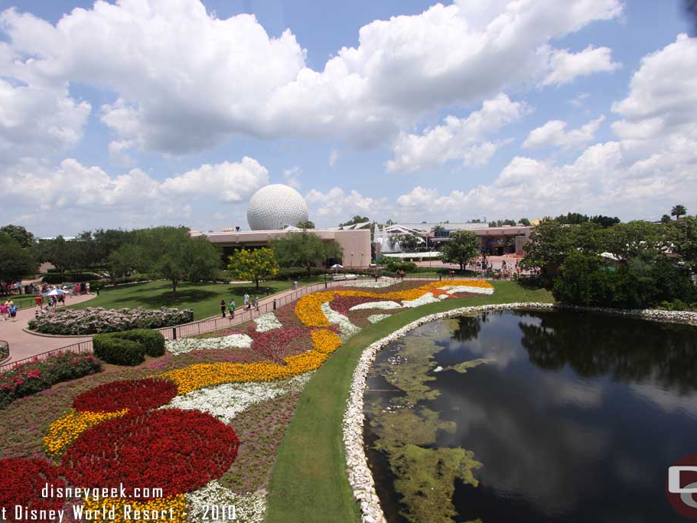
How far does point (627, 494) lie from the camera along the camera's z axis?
1209 centimetres

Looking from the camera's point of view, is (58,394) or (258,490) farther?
(58,394)

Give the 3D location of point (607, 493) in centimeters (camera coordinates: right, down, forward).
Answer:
(832, 746, 1213)

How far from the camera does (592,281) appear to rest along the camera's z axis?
117 feet

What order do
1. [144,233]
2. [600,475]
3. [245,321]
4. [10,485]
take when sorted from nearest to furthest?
[10,485], [600,475], [245,321], [144,233]

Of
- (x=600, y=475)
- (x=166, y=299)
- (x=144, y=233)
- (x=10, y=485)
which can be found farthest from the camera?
(x=144, y=233)

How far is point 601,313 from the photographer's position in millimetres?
35499

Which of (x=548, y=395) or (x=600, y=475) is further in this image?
(x=548, y=395)

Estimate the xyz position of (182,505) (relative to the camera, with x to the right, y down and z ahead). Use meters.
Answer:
(-4.62, 6.80, 10.62)

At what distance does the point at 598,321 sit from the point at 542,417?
21.4 meters

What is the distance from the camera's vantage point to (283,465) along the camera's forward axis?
1271 centimetres

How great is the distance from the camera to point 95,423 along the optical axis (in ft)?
45.3

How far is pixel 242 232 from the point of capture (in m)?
60.7

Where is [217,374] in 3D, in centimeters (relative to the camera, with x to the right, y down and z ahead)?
(-653, 563, 1903)

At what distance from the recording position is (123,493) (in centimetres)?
1067

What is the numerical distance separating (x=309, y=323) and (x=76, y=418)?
1623 centimetres

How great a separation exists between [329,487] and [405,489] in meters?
2.48

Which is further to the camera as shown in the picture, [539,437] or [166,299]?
[166,299]

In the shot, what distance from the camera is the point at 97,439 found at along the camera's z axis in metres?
12.8

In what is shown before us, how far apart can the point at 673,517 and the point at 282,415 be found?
526 inches

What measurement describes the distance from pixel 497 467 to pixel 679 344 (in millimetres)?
21790

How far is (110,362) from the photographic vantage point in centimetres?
1963

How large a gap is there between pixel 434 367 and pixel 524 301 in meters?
22.6
